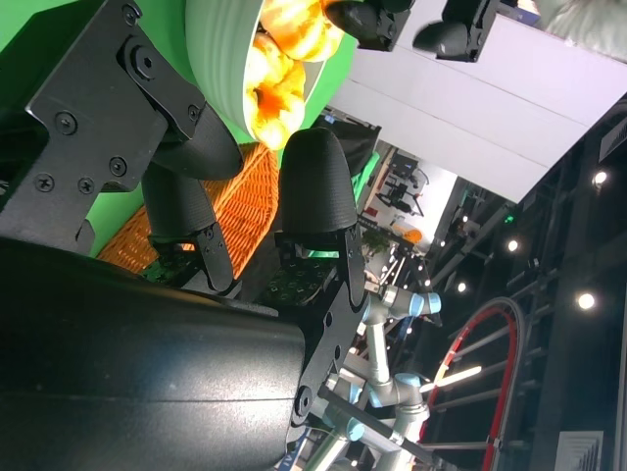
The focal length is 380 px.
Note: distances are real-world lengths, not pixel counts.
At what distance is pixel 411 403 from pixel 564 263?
316.8 cm

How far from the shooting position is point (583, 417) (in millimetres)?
2808

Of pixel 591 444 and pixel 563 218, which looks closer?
pixel 591 444

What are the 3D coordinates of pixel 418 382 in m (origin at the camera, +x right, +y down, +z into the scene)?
(0.410, 0.610, 1.565)

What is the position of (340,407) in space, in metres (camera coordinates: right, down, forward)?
(0.050, 0.415, 0.909)

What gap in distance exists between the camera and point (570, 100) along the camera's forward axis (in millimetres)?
2198

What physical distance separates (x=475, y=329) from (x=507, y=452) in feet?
5.696

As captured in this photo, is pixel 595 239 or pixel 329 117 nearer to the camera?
pixel 329 117

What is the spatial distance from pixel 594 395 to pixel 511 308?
1676mm

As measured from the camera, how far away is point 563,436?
2905 mm

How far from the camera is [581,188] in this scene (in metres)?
4.127

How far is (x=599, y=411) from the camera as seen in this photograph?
270.1cm

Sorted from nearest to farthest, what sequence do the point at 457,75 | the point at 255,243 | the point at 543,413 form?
the point at 255,243
the point at 457,75
the point at 543,413

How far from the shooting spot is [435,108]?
8.452 ft

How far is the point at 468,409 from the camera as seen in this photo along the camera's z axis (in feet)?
15.159

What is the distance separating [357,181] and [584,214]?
3.718m

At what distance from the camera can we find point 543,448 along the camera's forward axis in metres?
3.054
